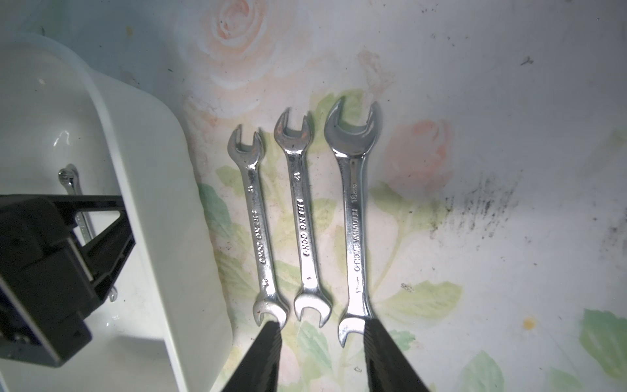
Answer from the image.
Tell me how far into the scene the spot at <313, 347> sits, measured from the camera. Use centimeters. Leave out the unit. 18.4
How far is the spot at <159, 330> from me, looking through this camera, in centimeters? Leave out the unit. 21.3
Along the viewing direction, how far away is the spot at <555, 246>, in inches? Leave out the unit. 5.5
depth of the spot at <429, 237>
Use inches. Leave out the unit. 6.0
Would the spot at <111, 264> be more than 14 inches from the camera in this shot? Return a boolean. false
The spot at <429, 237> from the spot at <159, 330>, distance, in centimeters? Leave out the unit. 25.5
